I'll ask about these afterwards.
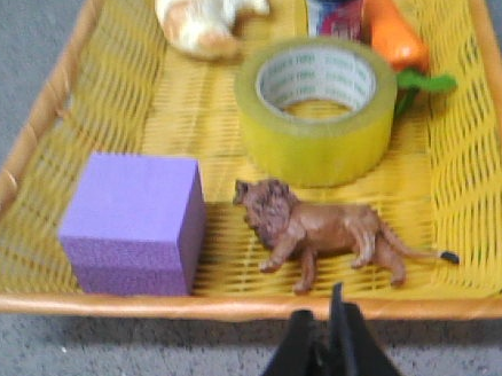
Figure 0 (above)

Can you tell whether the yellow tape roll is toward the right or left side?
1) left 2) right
2

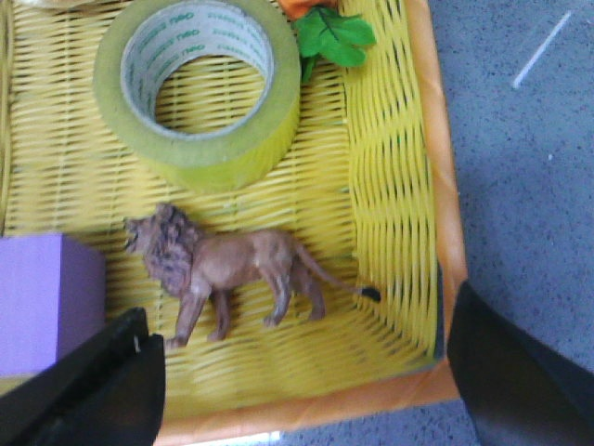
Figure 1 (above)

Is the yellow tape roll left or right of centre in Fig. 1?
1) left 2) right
1

